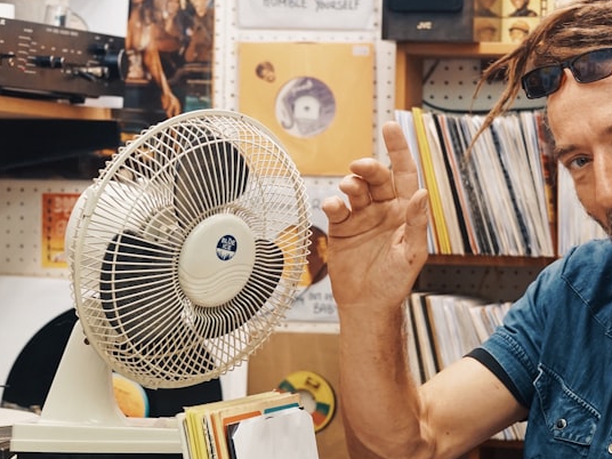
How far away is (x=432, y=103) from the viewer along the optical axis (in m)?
2.77

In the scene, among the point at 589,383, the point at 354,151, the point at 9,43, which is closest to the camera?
the point at 589,383

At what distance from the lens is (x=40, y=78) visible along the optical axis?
2.19 meters

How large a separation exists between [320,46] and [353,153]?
0.76 feet

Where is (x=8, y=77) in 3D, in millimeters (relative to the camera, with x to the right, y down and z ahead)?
(-483, -248, 2101)

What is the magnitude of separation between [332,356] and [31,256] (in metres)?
0.67

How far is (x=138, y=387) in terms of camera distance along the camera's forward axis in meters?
2.14

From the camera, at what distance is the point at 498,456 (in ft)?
8.96

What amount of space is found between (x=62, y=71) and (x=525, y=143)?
33.9 inches

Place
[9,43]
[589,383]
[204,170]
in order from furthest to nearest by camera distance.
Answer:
1. [9,43]
2. [589,383]
3. [204,170]

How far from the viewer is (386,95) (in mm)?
2699

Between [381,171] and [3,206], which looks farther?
[3,206]

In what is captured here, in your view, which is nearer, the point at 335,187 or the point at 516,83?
the point at 516,83

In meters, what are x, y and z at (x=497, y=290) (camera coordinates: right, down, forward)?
(0.40, 0.13, 2.75)

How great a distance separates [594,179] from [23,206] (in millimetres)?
1455

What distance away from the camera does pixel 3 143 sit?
2.54 meters

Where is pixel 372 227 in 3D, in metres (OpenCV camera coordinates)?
(0.08, 0.00, 1.58)

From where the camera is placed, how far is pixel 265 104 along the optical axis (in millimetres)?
2691

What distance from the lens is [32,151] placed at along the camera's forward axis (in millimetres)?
2510

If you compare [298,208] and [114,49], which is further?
[114,49]

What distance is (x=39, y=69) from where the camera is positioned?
219cm

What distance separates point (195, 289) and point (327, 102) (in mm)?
1332

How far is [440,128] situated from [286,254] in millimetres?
1009
